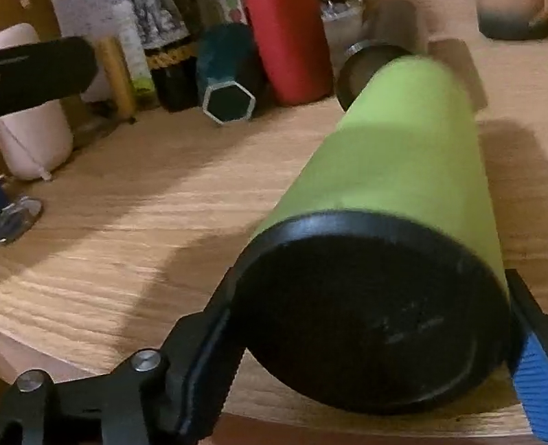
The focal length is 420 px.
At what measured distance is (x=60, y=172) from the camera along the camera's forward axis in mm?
398

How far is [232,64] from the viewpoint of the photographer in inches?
13.36

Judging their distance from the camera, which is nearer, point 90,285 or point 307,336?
point 307,336

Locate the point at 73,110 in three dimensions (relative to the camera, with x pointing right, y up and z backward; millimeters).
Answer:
(-278, 138, -513)

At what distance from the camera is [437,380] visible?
9.5 centimetres

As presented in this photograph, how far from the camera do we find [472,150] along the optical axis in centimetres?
13.0

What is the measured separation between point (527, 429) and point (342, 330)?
64 mm

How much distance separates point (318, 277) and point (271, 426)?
0.229ft

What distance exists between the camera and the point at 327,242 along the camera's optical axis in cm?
8.4

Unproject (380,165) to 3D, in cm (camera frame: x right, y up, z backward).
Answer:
(2.6, 1.4, -9.9)

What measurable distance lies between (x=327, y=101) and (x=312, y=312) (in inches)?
11.24

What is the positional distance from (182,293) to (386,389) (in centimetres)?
11.8

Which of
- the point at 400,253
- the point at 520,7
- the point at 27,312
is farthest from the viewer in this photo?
the point at 520,7

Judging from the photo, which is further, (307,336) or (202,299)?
(202,299)

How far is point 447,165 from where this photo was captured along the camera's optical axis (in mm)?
104

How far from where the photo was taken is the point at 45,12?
43.9cm

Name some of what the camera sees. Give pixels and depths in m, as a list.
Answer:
- tall lime-green cup (399,175): 0.095 m

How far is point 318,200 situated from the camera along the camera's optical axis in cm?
9.1
